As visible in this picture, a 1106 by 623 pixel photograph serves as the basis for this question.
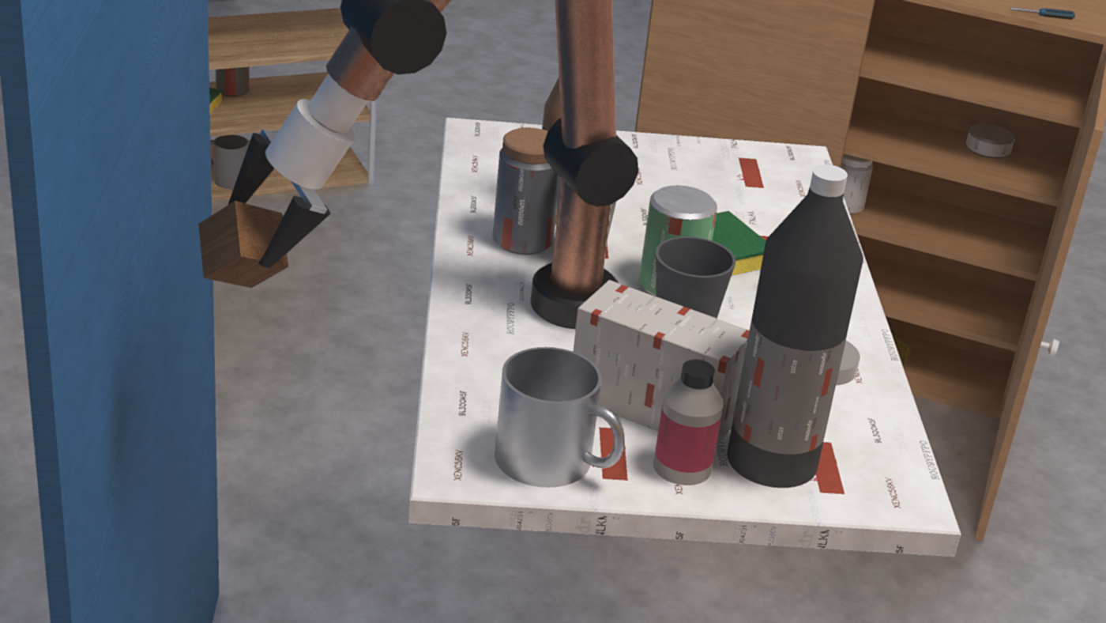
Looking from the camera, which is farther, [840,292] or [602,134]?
[602,134]

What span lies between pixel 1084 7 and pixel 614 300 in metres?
1.67

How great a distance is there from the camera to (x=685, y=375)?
59.32 inches

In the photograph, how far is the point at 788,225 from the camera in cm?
145.2

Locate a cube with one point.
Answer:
[238,244]

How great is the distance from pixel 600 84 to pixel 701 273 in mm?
259

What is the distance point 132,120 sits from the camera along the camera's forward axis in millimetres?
1673

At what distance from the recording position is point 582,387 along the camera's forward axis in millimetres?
1557

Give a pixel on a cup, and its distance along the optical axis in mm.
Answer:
[696, 263], 1772 mm

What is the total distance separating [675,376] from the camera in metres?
1.58

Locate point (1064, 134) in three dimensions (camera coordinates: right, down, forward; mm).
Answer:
(966, -333, 3125)

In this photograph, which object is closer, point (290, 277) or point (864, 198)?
point (864, 198)

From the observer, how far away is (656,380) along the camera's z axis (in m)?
1.59

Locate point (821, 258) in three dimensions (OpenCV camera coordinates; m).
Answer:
(0.233, -0.046, 1.435)

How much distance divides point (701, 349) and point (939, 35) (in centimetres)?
176.6

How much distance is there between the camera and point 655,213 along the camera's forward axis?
1.79 metres

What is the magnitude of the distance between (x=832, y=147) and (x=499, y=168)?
1369 millimetres

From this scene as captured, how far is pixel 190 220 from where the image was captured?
208.3 cm
